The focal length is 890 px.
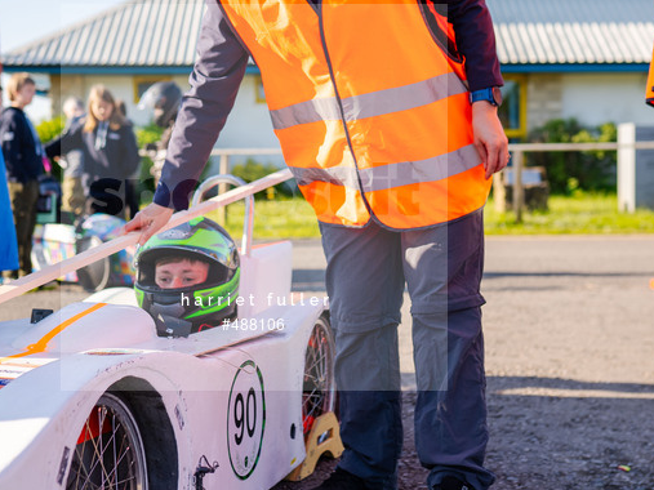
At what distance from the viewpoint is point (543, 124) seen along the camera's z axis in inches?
747

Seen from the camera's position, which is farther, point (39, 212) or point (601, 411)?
point (39, 212)

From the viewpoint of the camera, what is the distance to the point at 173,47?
1780 cm

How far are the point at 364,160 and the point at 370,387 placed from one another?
2.51 ft

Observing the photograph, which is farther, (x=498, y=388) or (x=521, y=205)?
(x=521, y=205)

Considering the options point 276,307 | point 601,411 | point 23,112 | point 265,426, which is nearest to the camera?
point 265,426

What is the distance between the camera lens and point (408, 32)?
2565 mm

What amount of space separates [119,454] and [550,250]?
9.22 m

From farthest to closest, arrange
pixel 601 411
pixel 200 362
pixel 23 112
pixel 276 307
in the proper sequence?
1. pixel 23 112
2. pixel 601 411
3. pixel 276 307
4. pixel 200 362

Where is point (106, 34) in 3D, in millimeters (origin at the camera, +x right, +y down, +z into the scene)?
(-4705, -4502, 18428)

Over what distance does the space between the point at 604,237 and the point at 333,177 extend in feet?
33.6

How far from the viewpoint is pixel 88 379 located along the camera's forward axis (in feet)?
6.02

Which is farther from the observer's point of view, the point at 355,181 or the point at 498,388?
the point at 498,388

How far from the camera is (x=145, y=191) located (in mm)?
7962

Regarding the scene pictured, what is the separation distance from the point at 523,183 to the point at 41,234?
306 inches

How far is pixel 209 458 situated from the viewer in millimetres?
2376

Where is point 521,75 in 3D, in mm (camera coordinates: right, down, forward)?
(4120, -3613, 19065)

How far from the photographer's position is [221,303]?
325cm

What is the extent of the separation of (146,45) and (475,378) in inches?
645

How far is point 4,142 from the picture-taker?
789 centimetres

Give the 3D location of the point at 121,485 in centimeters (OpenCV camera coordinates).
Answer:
(-50, 59, 216)

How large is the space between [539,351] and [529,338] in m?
0.38

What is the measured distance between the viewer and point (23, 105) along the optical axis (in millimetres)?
8161
